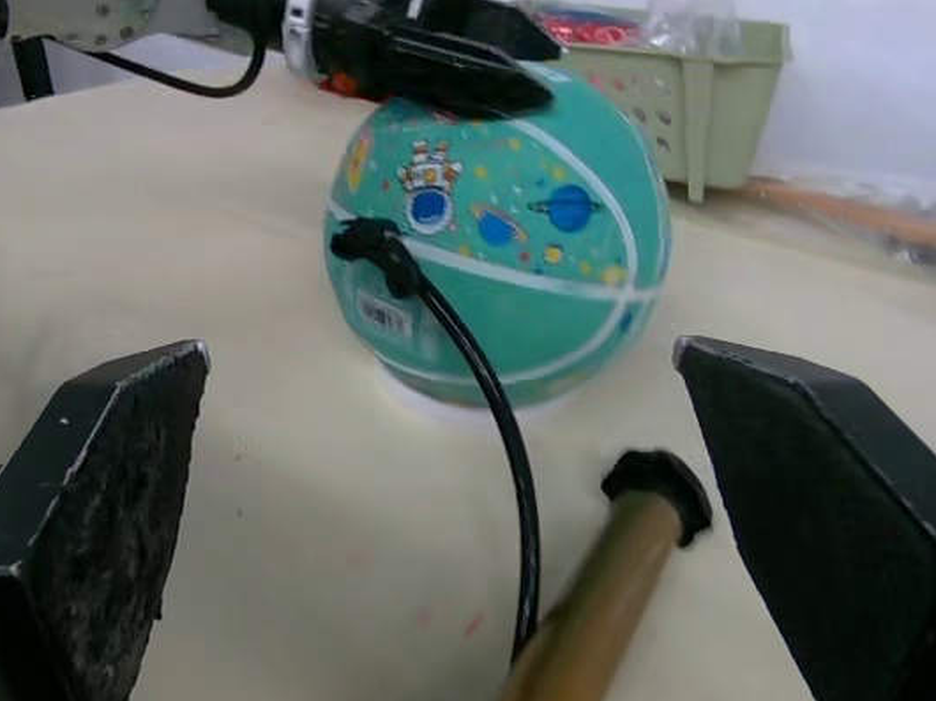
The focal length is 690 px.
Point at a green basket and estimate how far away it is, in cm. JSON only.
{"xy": [702, 106], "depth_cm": 52.6}
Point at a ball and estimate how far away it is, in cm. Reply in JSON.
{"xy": [534, 216], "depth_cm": 27.8}
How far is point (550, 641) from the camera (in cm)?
22.3
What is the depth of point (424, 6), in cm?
30.1
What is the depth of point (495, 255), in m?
0.281
